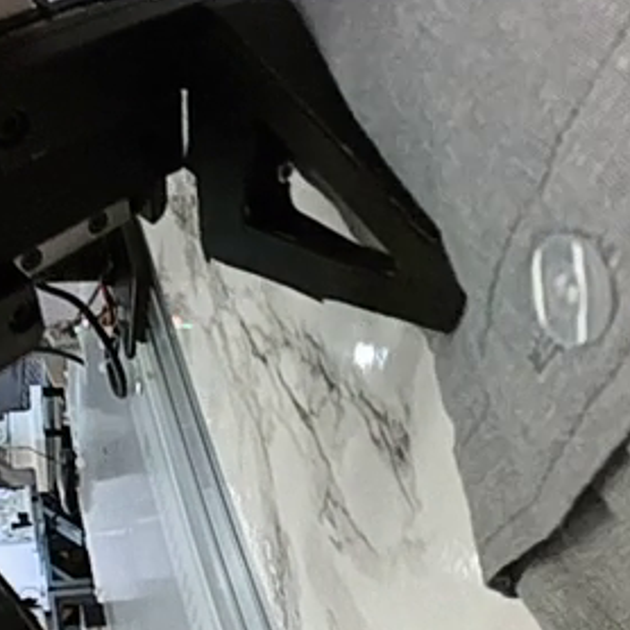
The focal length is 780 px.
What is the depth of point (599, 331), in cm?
10.9
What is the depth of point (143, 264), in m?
0.456
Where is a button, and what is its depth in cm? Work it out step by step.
Pixel: (574, 291)
Endpoints: (573, 234), (573, 347)
Size in the image = 347 - 234 = 113 px
Real size ≈ 1.7 cm
Depth = focal length × real size / size in the image = 780 × 1.7 / 113 = 11.7 cm
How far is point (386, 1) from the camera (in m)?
0.163
